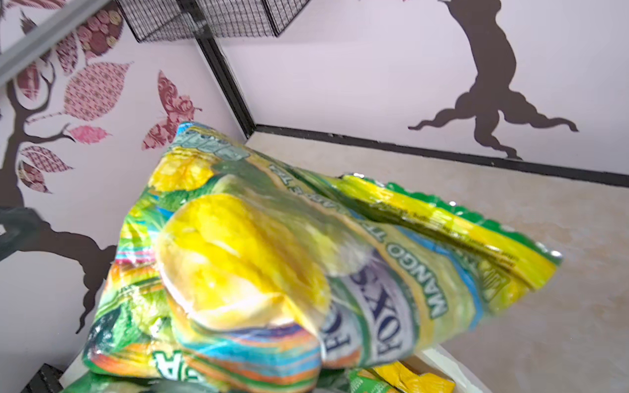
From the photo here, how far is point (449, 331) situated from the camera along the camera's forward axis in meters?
0.095

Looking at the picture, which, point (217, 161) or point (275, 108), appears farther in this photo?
point (275, 108)

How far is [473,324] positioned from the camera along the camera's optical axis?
10.0 cm

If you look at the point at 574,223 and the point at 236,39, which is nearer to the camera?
the point at 574,223

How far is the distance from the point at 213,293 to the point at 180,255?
0.015 m

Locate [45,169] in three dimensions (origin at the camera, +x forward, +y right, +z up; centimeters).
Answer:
(56.3, -51.5, 4.8)

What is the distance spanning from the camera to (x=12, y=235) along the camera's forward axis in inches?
6.98

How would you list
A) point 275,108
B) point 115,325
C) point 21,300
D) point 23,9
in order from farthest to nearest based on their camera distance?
point 275,108 → point 21,300 → point 23,9 → point 115,325

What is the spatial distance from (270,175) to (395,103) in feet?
2.084

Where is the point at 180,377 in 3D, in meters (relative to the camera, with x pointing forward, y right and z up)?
(0.085, -0.036, -0.046)

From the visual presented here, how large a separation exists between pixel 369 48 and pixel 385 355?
63.4 cm

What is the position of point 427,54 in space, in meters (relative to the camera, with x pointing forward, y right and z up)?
(0.603, 0.185, 0.228)

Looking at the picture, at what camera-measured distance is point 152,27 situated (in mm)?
662

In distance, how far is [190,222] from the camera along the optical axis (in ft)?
0.286

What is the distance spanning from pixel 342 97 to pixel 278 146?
206 millimetres

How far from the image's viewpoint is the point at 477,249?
4.08 inches

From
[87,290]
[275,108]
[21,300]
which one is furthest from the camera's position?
[275,108]

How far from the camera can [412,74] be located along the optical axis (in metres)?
0.641

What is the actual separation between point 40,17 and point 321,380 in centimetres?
72.8

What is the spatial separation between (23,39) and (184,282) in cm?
66.5

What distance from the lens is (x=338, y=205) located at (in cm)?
11.1

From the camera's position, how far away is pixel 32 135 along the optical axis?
536 mm
